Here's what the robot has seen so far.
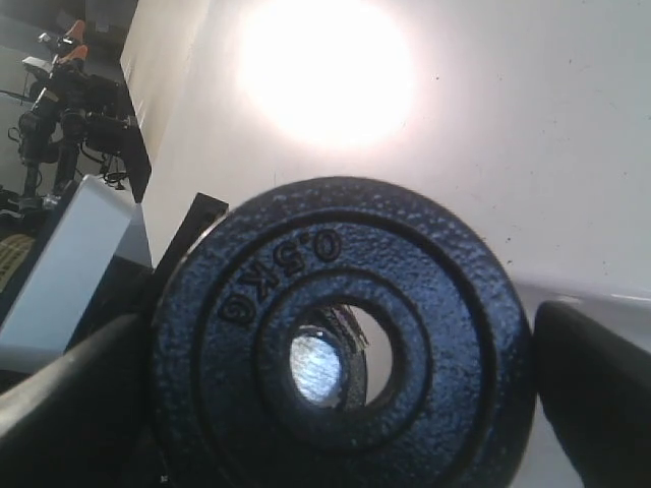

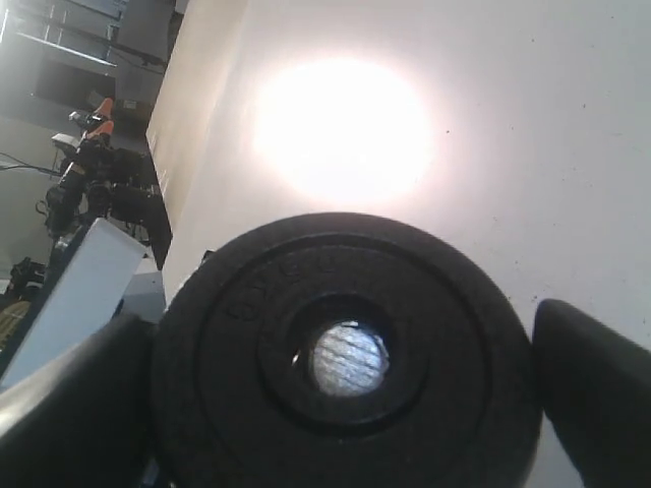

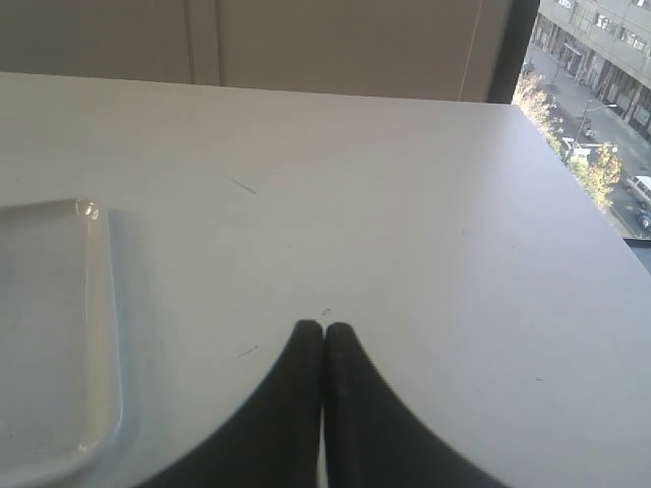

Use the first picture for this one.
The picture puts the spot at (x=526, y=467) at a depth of 20 cm.
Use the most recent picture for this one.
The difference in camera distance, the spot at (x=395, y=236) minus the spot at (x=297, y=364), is 32 cm.
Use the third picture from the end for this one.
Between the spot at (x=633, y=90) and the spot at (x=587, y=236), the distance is 6 cm.
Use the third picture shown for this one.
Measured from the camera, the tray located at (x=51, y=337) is 31 cm away.
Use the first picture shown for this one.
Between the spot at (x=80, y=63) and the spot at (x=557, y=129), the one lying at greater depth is the spot at (x=80, y=63).
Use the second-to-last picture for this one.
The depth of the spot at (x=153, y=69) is 279 cm.
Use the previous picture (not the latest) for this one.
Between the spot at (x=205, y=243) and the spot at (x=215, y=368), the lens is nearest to the spot at (x=215, y=368).
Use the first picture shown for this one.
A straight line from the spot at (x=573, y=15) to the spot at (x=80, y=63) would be 144 cm long.
